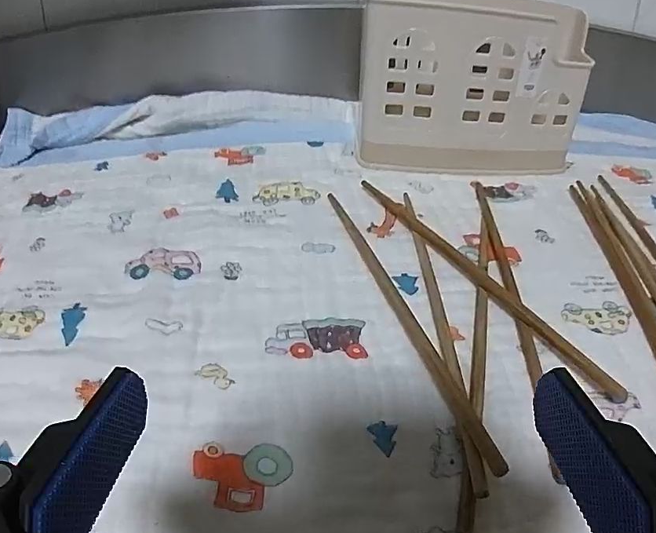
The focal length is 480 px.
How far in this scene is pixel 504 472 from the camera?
20.1 cm

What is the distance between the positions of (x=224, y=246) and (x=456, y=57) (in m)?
0.22

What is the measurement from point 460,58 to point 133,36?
0.993 ft

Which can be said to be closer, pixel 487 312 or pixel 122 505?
pixel 122 505

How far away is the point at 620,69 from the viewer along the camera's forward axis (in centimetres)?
44.5

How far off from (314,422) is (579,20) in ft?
1.26

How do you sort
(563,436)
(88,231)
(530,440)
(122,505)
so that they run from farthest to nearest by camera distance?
(88,231) → (530,440) → (122,505) → (563,436)

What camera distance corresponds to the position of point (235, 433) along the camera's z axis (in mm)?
219

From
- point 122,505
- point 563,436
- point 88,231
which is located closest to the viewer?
point 563,436

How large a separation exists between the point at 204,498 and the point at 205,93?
361mm

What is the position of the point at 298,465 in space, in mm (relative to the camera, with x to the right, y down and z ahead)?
(-14, 91, 208)

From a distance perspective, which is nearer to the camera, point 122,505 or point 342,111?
point 122,505

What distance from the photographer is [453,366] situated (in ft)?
0.81

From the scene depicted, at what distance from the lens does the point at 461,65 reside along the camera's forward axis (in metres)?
0.33

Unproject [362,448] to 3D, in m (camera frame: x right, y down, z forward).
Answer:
(0.016, 0.085, 0.215)

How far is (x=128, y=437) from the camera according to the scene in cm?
9.9

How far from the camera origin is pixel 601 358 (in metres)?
0.25

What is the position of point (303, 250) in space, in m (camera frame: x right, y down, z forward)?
(-0.016, -0.011, 0.318)

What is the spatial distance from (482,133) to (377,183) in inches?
3.78

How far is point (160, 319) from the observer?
0.885 ft

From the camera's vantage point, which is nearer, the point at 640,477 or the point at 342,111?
the point at 640,477

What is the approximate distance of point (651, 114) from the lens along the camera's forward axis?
484 millimetres

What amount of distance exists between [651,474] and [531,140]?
360 mm
